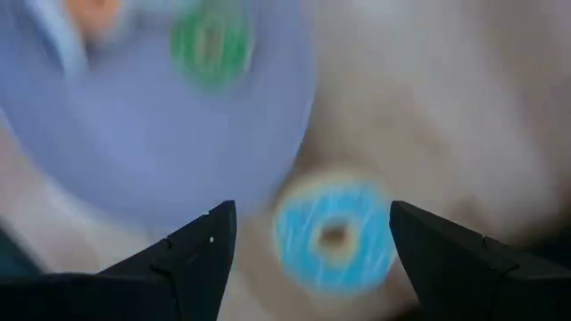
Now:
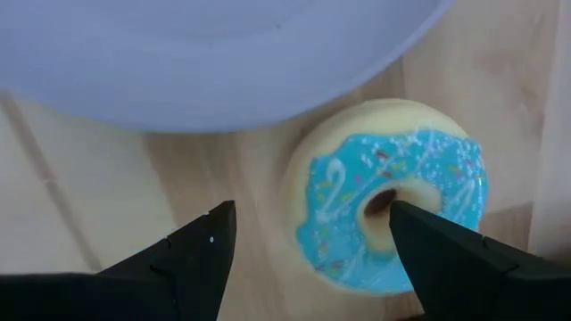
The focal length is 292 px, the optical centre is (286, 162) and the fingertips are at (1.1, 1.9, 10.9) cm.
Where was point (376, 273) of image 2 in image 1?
[336, 279]
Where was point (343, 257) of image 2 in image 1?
[311, 270]
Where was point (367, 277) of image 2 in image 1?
[331, 280]
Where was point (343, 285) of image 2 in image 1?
[321, 289]
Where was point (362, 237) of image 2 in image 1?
[317, 256]
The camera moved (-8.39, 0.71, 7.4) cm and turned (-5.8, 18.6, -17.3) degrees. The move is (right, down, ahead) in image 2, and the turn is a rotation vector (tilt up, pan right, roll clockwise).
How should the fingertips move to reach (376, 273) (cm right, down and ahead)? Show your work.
Match in image 1: (336, 279)
Lens distortion: small
With the camera's turn undone = (336, 279) rotated by (5.8, -18.6, 17.3) degrees = (209, 243)
Disparity in x = 209 - 376 = -167 px
Pixels from centre = 209 - 286 = -77 px
Depth = (focal length * move right - pixels from centre * move ahead) / disparity = (292 * (-8.39) - (-77) * 7.4) / (-167) = (-2449.88 - (-569.8)) / (-167) = -1880.08 / (-167) = 11.3 cm
Right of the camera = (x - centre x) * depth / focal length = (376 - 286) * 11.3 / 292 = 3.5 cm
Down from the camera = (y - centre y) * depth / focal length = (273 - 162) * 11.3 / 292 = 4.3 cm
From the fingertips = (right, down, depth) - fingertips = (3.5, 4.3, 11.3) - (1.1, 1.9, 10.9) = (2.4, 2.4, 0.4) cm
Between the fingers? no
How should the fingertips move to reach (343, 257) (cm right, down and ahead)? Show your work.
Match in image 1: (311, 270)
Lens distortion: small
With the camera's turn undone = (311, 270) rotated by (5.8, -18.6, 17.3) degrees = (187, 230)
Disparity in x = 187 - 343 = -156 px
Pixels from centre = 187 - 286 = -99 px
Depth = (focal length * move right - pixels from centre * move ahead) / disparity = (292 * (-8.39) - (-99) * 7.4) / (-156) = (-2449.88 - (-732.6)) / (-156) = -1717.28 / (-156) = 11.0 cm
Right of the camera = (x - centre x) * depth / focal length = (343 - 286) * 11.0 / 292 = 2.1 cm
Down from the camera = (y - centre y) * depth / focal length = (257 - 162) * 11.0 / 292 = 3.6 cm
From the fingertips = (right, down, depth) - fingertips = (2.1, 3.6, 11.0) - (1.1, 1.9, 10.9) = (1.0, 1.7, 0.1) cm
Between the fingers? maybe
